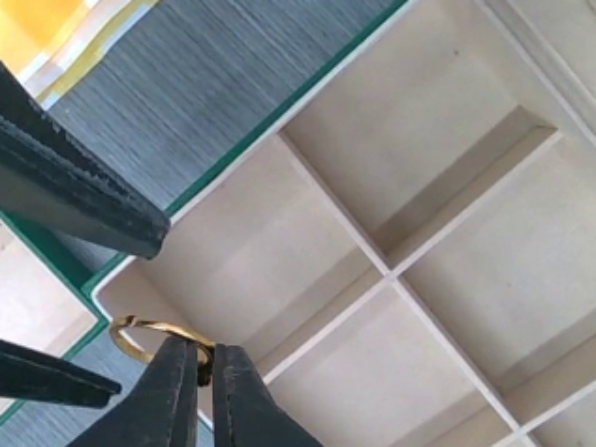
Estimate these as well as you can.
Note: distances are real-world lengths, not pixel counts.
1. Let me check the distance from the spot at pixel [326, 68] to the spot at pixel [68, 138]. Reply in plain English.
The distance is about 14.7 centimeters.
2. Let me check the distance from the spot at pixel [465, 179] to the spot at pixel [316, 200]. Reply in plain English.
The distance is about 5.9 centimeters.
3. Let me check the distance from the spot at pixel [81, 416] to the spot at pixel [147, 237]. Reply in plain English.
The distance is about 22.2 centimeters.
4. Which is closer: the spot at pixel [68, 138], the spot at pixel [316, 200]? Reply in plain English.
The closer one is the spot at pixel [68, 138].
5. What is the depth value of the spot at pixel [326, 68]? Reply in plain English.
It's 25.6 centimeters away.
6. Need depth of the spot at pixel [81, 416] from the camera. Reply in plain English.
Roughly 33.2 centimeters from the viewpoint.
7. The spot at pixel [414, 408]: less than 50 centimeters from camera?
Yep.
